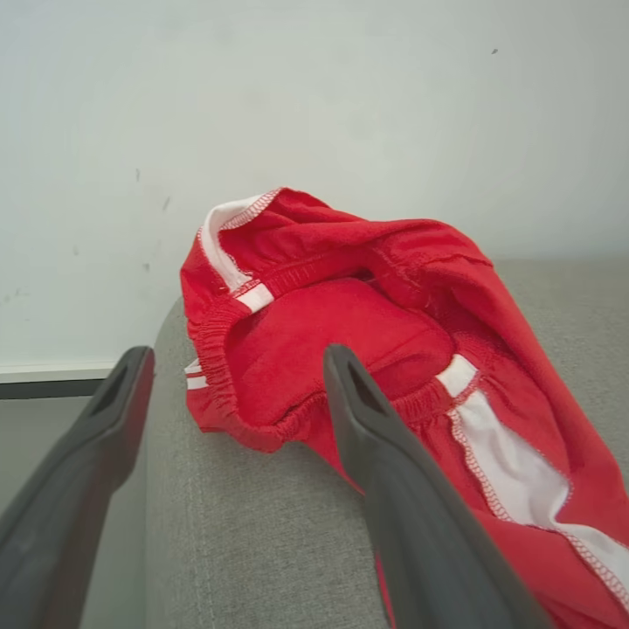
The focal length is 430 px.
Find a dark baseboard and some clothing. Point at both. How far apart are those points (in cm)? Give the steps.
Dark baseboard: at (65, 387), depth ~ 70.5 cm
Clothing: at (306, 278), depth ~ 25.6 cm
Offset in the image plane ~ 36.0 cm
Depth offset = 70.5 - 25.6 = 44.9 cm
Total distance = sqrt(offset in the image plane**2 + depth offset**2) = sqrt(36.0**2 + 44.9**2) = 57.6 cm
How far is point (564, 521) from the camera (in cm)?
19.4
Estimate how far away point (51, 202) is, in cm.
52.3
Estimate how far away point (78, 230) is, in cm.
54.9
